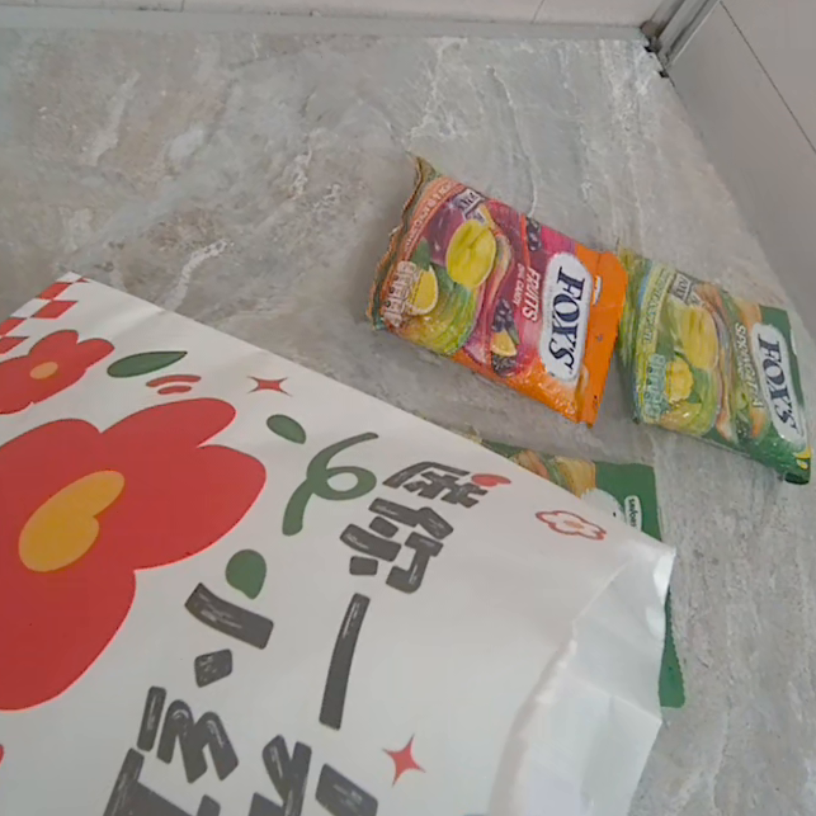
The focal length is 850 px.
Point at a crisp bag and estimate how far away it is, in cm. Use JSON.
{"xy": [496, 293], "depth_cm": 56.4}
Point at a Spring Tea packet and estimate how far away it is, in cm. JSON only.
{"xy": [707, 357], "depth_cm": 63.0}
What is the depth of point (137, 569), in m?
0.21
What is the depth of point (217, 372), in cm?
27.2
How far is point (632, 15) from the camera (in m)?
0.81
